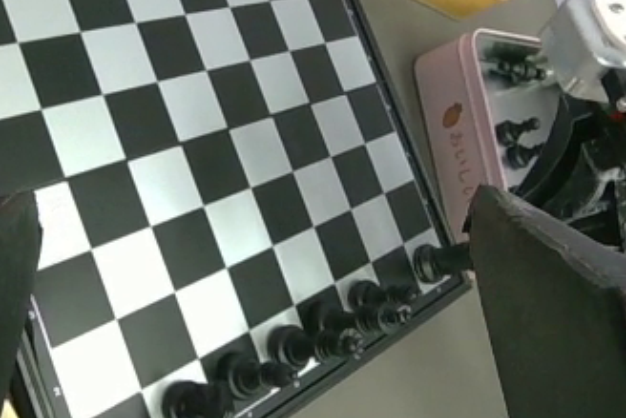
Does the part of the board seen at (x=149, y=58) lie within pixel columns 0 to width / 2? Yes
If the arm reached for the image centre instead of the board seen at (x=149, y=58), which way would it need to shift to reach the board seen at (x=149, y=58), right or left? Left
